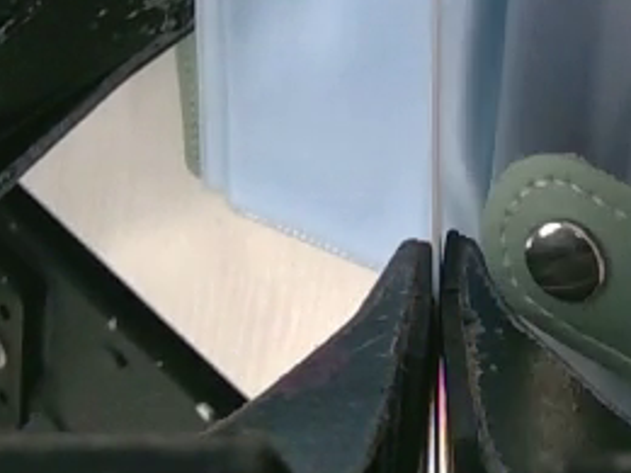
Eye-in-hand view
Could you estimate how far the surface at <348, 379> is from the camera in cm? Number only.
9.2
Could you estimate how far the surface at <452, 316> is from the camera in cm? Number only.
11.0
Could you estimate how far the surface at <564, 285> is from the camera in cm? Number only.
11.0
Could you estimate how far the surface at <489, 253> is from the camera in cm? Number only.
11.6
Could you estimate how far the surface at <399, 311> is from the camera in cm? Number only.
11.1
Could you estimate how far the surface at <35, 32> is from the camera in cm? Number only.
19.4
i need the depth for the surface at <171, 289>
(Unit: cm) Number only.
28.5
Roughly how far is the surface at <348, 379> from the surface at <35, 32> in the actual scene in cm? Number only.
12.9
